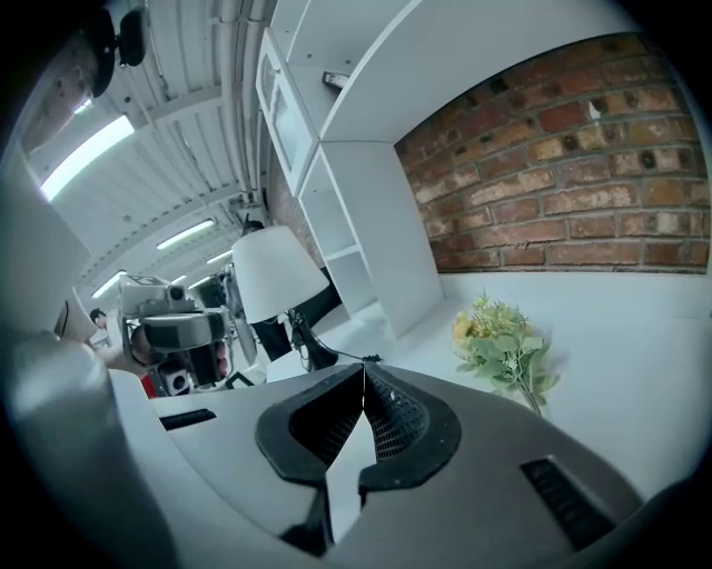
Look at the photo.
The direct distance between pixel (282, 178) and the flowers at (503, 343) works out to 2210 millimeters.
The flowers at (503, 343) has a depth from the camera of 172 millimeters.
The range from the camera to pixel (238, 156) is 1349 millimeters.
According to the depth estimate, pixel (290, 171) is 487 millimeters from the camera.
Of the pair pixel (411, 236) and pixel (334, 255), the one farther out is pixel (334, 255).
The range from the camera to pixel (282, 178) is 1626 millimeters.
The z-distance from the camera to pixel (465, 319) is 264 millimeters.
